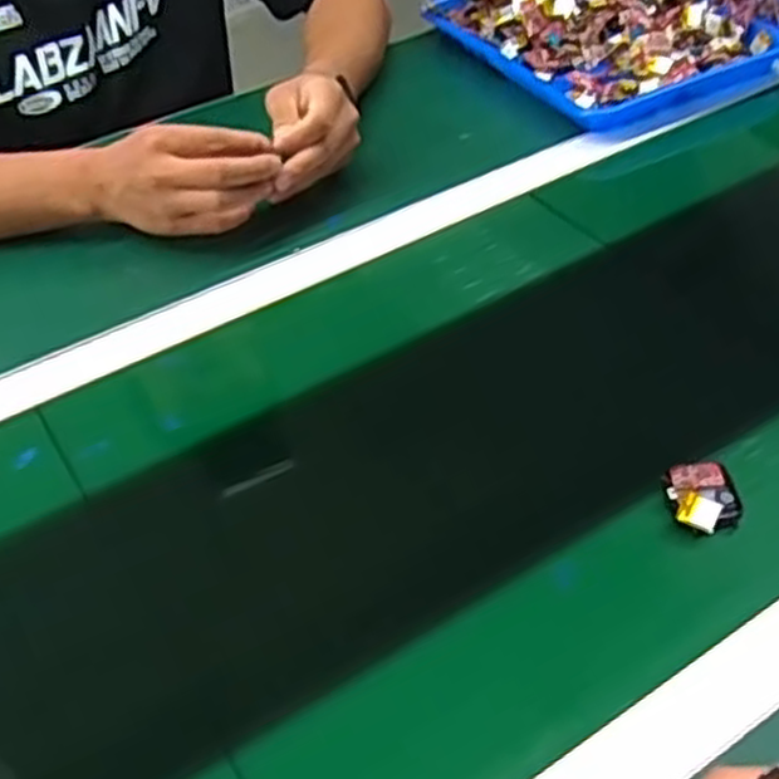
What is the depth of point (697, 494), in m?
0.498
